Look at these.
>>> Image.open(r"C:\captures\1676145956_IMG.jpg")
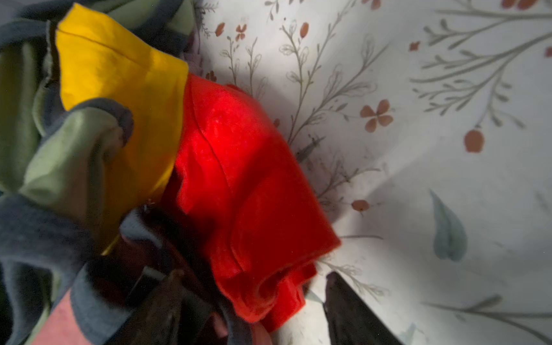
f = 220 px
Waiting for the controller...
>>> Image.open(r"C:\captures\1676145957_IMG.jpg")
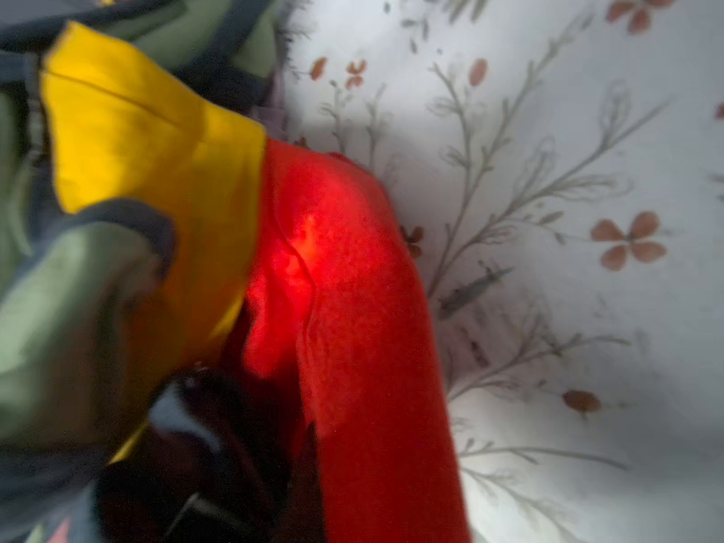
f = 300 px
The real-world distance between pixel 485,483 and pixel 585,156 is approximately 10.0 centimetres.
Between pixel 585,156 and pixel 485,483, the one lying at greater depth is pixel 485,483.
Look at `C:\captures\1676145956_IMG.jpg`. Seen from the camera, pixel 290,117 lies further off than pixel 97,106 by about 5.1 centimetres.
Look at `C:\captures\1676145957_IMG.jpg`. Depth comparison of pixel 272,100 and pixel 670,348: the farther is pixel 272,100.
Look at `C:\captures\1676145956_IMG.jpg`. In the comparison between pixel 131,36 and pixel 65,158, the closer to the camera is pixel 65,158.
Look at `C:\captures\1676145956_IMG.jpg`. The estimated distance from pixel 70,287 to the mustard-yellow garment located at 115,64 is 11.3 centimetres.
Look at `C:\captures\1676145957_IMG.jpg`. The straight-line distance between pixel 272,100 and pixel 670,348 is 18.7 centimetres.
